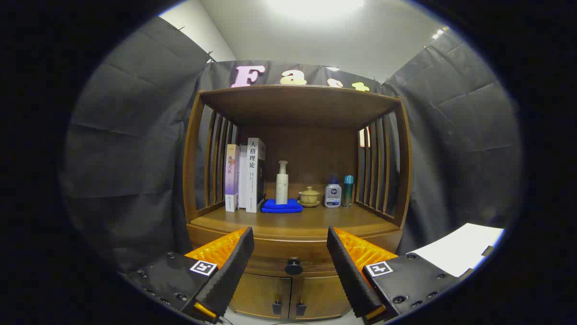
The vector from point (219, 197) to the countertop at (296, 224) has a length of 288mm.
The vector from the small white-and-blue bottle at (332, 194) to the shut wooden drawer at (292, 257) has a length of 328mm.
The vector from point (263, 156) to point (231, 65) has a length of 1208mm.
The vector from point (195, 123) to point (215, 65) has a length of 1309mm.
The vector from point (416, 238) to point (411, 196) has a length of 360mm.
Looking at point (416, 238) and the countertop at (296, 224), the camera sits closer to the countertop at (296, 224).
